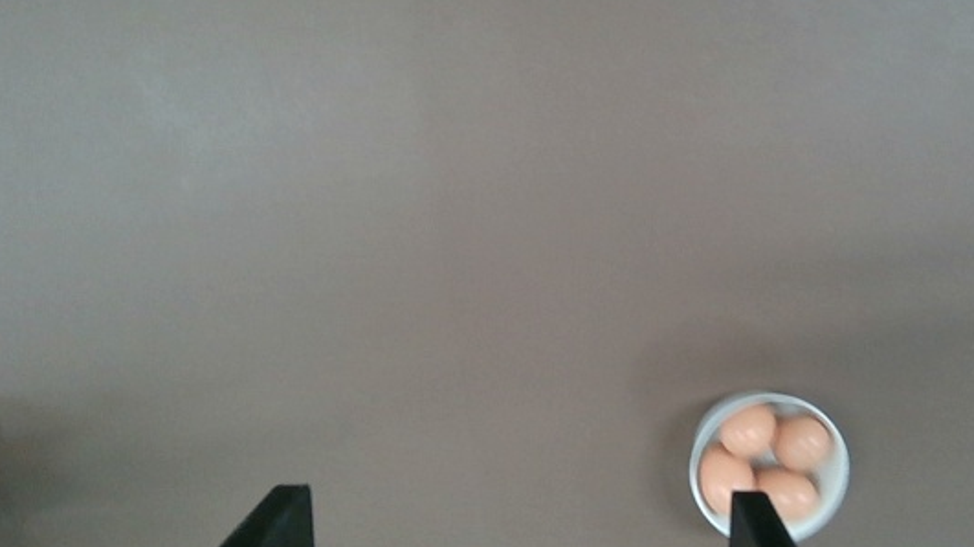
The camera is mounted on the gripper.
Q1. Looking at the gripper, is the tan-orange egg at column 800, row 441 off to its left or its right? Use a full sentence.
A1. From the hand's current position, the tan-orange egg at column 800, row 441 is to the right.

Q2. How far forward until the jaws are level with the tan-orange egg at column 800, row 441? Round it. Use a full sentence.
A2. Depth-wise, along the approach, the tan-orange egg at column 800, row 441 lies in front of the fingers by 35 cm.

